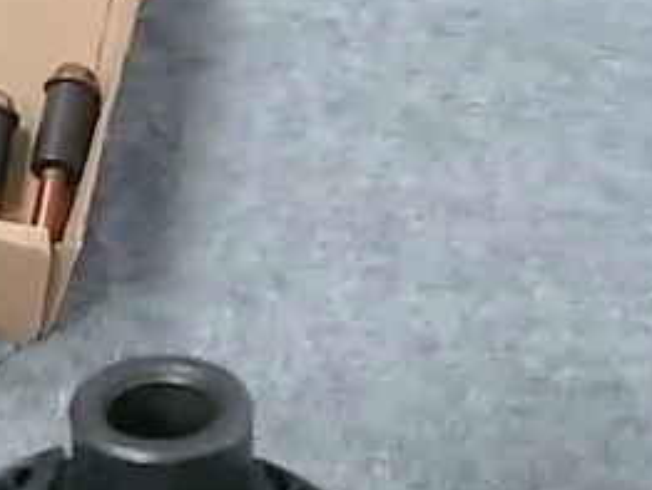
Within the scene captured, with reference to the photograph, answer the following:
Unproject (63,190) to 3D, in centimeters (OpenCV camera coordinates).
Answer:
(-9.2, -1.9, 39.2)

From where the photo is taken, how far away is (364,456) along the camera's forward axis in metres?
0.39

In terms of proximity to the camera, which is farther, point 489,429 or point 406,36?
point 406,36

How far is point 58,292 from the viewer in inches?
13.73

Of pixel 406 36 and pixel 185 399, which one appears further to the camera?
pixel 406 36

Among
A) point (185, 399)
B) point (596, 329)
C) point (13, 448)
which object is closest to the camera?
point (185, 399)

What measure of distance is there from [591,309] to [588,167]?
6.5 centimetres

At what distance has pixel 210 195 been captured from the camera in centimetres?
42.1

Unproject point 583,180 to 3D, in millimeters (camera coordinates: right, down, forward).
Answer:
(103, -26, 468)

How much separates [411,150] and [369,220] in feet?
0.13

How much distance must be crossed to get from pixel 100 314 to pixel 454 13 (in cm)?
21.1

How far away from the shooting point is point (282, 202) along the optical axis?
0.43 m

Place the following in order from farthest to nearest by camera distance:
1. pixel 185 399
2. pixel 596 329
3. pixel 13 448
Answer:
pixel 596 329 > pixel 13 448 > pixel 185 399

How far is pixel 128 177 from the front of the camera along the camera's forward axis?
1.362ft

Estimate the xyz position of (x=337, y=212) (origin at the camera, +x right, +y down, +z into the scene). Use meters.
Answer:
(0.004, -0.012, 0.431)

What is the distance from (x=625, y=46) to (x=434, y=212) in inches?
5.16

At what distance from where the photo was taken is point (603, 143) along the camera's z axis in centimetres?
47.9

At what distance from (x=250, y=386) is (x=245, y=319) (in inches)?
1.01

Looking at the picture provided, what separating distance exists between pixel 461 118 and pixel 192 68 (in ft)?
0.36

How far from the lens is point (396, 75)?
1.547 ft

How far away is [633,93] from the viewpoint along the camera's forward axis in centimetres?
49.6

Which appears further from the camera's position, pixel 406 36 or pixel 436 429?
pixel 406 36

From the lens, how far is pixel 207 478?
116mm
